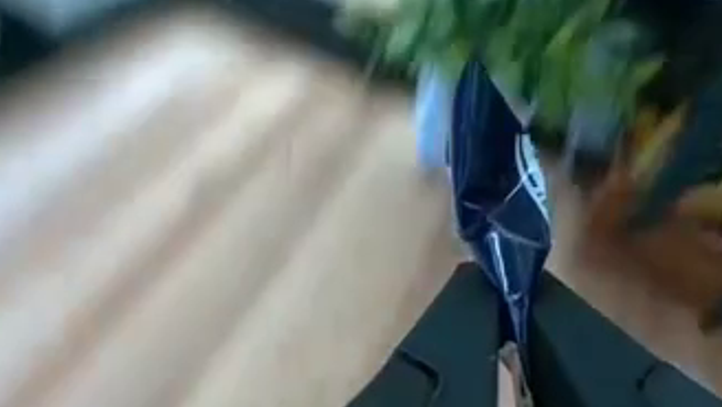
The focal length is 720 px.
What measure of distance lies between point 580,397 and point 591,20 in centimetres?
33.8

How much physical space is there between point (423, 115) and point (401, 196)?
0.167ft

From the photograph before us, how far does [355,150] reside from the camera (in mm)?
447

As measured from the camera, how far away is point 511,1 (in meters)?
0.364

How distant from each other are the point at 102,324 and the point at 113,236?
0.052 m

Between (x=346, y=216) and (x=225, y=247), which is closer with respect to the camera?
(x=225, y=247)

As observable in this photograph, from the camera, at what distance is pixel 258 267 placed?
0.354 m

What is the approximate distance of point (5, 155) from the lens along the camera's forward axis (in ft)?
1.230

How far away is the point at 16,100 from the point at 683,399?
1.356ft

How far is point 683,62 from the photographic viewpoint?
0.198 m

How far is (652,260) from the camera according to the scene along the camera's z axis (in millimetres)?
403

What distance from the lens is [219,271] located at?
1.138 feet

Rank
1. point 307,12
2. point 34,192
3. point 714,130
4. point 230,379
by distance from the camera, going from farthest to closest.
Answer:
point 307,12, point 34,192, point 230,379, point 714,130

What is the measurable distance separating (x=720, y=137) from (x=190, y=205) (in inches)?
10.85

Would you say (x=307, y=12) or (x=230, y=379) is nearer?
(x=230, y=379)

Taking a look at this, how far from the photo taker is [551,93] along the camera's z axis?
1.215 feet

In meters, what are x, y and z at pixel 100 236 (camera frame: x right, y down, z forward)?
(-0.119, 0.015, 0.348)

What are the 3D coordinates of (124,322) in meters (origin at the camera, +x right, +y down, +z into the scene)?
(-0.097, 0.049, 0.314)

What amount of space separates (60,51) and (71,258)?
0.172 m

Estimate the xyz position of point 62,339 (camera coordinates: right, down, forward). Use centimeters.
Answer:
(-11.7, 5.4, 30.2)

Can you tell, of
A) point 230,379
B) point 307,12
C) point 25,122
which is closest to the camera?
point 230,379

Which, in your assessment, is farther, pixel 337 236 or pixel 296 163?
pixel 296 163

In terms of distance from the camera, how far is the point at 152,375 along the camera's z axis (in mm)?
299
